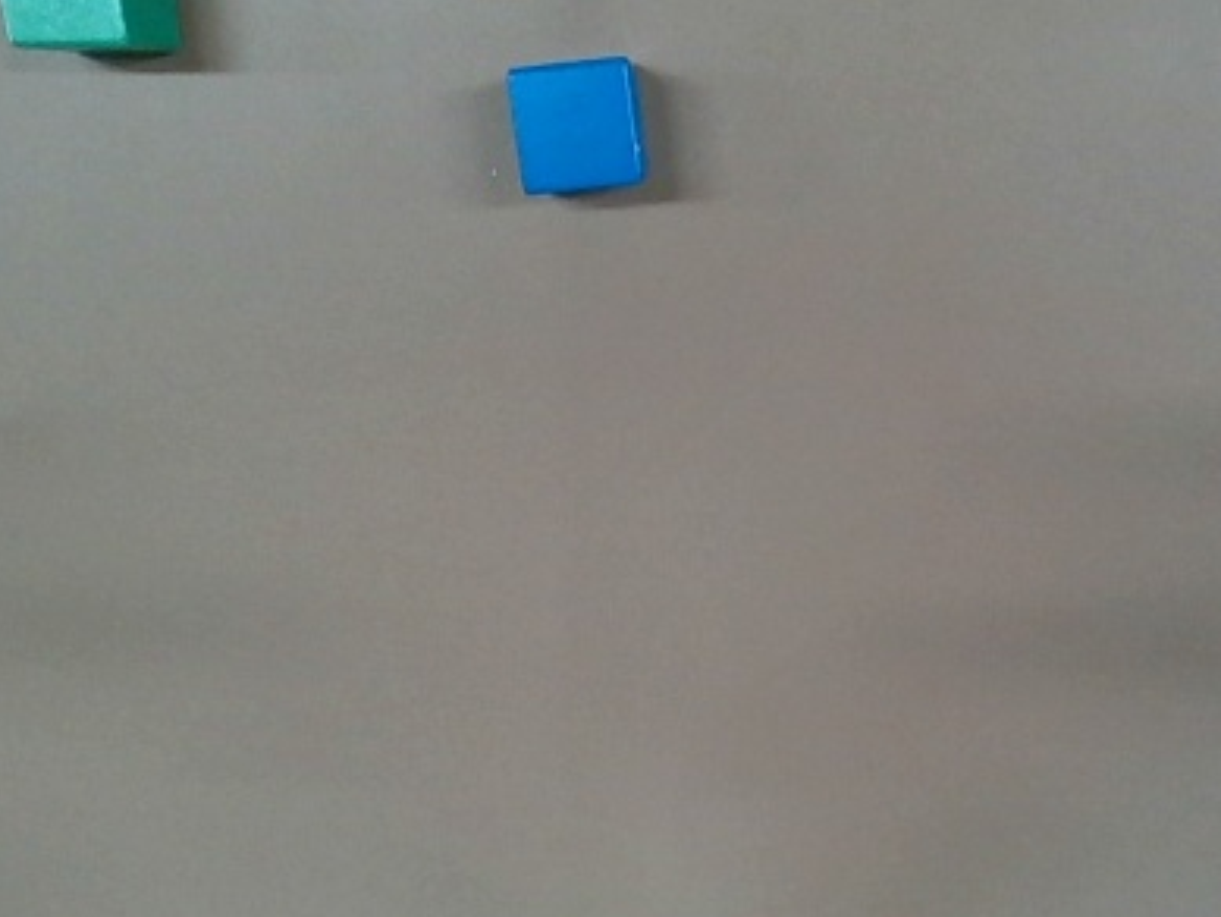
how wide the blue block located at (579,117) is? Approx. 5.2 centimeters
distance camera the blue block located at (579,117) Approx. 48.9 centimeters
